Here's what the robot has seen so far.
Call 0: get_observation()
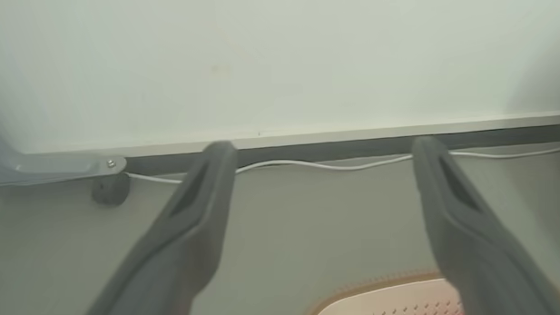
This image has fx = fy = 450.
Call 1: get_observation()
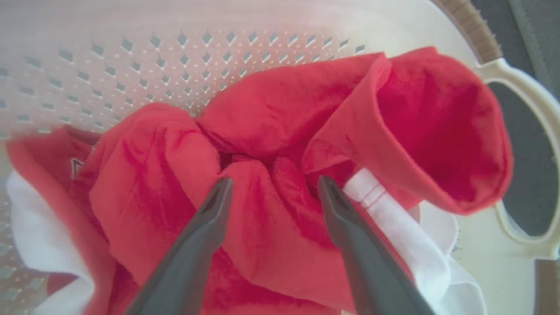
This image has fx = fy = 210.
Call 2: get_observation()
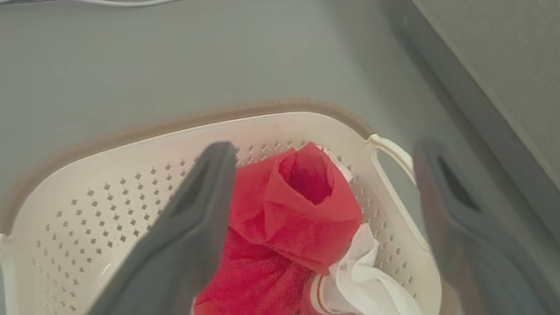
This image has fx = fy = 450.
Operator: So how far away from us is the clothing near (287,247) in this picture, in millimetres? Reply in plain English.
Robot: Estimated at 389 mm.
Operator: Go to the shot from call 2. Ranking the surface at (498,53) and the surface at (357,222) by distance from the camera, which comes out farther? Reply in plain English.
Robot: The surface at (498,53).
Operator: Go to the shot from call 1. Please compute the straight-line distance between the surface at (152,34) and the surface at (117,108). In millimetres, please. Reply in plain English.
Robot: I get 71 mm.
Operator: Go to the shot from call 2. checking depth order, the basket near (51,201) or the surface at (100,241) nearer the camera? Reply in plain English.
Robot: The closer one is the basket near (51,201).
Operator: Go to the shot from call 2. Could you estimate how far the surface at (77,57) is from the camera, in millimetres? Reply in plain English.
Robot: I'd say 595 mm.
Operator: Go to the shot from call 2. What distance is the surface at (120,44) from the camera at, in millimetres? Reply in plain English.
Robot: Its depth is about 618 mm.
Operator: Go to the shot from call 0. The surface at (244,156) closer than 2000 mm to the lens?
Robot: yes
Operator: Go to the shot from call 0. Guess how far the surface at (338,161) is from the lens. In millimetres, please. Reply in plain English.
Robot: Roughly 846 mm from the viewpoint.
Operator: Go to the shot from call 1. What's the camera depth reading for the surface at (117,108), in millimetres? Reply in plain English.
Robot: Its depth is about 153 mm.
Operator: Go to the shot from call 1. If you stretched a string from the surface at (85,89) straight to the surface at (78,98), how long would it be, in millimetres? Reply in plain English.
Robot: Straight line: 10 mm.
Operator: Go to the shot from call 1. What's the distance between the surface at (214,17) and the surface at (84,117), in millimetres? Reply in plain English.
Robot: Looks like 120 mm.
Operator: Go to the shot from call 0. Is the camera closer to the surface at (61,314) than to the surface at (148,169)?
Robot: yes
